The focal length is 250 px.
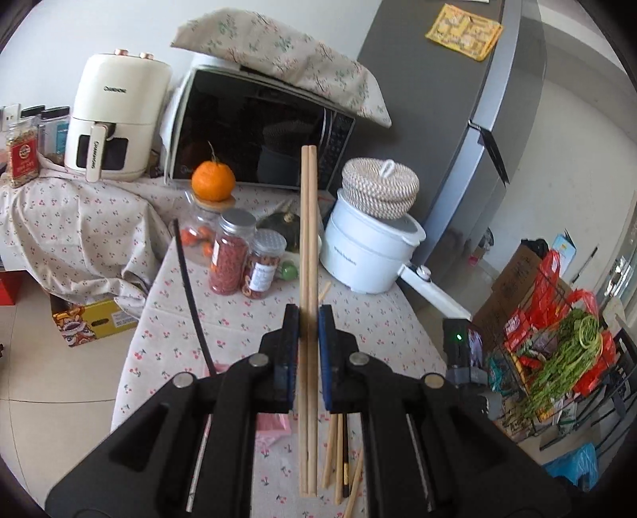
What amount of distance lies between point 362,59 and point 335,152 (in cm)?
51.7

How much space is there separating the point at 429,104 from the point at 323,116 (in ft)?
1.165

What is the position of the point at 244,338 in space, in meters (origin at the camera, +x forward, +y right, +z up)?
(0.359, -0.099, -0.138)

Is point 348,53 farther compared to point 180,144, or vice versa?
point 348,53

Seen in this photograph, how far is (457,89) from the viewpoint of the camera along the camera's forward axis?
19.89 inches

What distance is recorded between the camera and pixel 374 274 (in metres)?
0.532

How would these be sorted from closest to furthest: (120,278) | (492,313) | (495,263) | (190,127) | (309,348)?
(309,348) < (190,127) < (120,278) < (492,313) < (495,263)

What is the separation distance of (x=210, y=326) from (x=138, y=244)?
0.300m

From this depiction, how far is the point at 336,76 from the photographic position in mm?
479

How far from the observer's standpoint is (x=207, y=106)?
396 mm

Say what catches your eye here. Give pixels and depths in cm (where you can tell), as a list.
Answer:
- cherry-print tablecloth (238, 318): 38.6 cm
- air fryer (116, 116)
- microwave (254, 127): 48.9 cm

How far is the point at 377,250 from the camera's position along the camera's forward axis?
1.630ft

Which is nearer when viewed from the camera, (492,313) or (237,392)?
(237,392)

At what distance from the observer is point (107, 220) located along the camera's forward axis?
1.274ft

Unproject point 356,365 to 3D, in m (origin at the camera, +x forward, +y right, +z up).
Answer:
(0.075, 0.016, -0.039)

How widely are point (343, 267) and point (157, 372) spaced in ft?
1.391

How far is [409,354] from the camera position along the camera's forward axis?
1.464ft

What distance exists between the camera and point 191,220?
43.3cm
